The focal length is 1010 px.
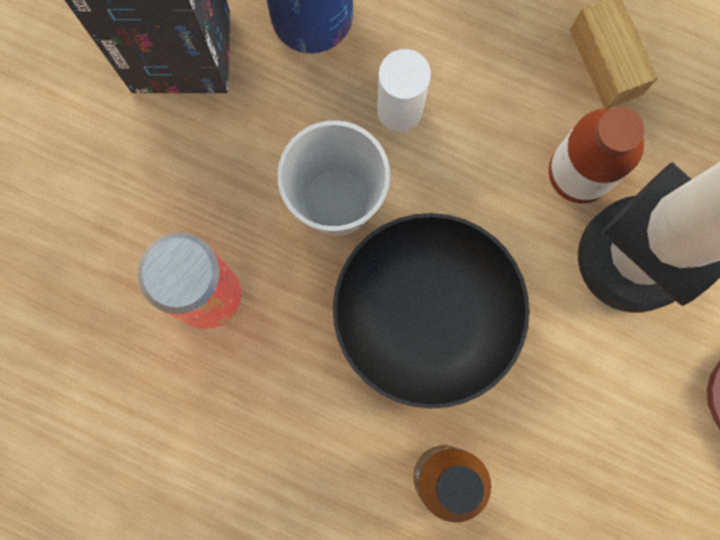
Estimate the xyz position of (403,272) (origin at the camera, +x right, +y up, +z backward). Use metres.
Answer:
(0.033, -0.002, -0.779)

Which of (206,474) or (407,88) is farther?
(206,474)

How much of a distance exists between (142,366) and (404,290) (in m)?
0.209

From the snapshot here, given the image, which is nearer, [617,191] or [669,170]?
[669,170]

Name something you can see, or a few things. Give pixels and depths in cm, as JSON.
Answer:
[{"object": "block", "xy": [612, 52], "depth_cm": 76.2}, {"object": "bottle", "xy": [597, 154], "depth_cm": 69.1}, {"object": "cylinder", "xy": [402, 89], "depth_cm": 71.3}]

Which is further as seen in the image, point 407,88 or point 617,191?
point 617,191

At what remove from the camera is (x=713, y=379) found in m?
0.761

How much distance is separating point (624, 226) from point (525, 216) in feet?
0.451

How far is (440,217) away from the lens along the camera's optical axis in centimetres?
75.1

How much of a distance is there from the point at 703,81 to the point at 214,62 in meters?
0.382

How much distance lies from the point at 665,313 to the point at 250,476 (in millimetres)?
339

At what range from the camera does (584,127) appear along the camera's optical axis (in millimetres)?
700

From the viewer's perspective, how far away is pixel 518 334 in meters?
0.747

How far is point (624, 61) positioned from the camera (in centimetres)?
76.1

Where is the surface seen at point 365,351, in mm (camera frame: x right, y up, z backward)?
(4, -61, -759)

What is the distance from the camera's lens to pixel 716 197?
51.1cm

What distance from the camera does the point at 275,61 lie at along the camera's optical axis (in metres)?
0.806

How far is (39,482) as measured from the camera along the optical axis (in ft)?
2.497
